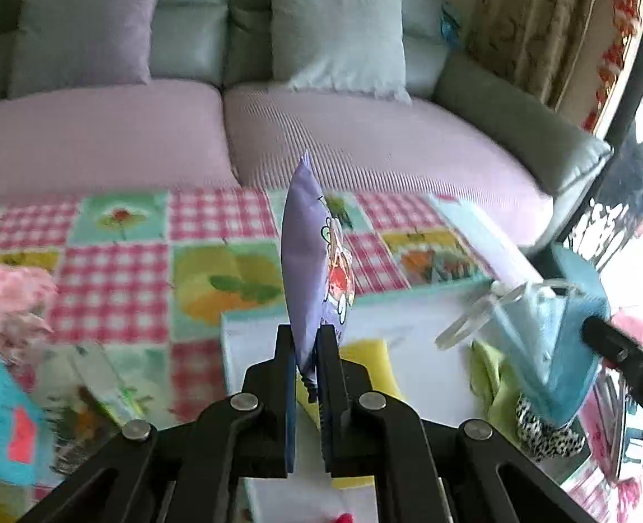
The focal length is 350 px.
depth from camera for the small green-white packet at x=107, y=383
16.9 centimetres
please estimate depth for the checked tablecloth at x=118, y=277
30.1 centimetres
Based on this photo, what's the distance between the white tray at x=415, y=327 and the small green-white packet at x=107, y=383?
27.4 centimetres
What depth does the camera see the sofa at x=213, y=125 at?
62.6 centimetres
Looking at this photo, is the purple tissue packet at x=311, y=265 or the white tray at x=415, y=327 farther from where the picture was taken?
The white tray
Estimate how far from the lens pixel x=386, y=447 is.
6.3 centimetres
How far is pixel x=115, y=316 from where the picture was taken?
27.1 centimetres
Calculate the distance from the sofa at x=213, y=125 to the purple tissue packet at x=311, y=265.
61.2 centimetres
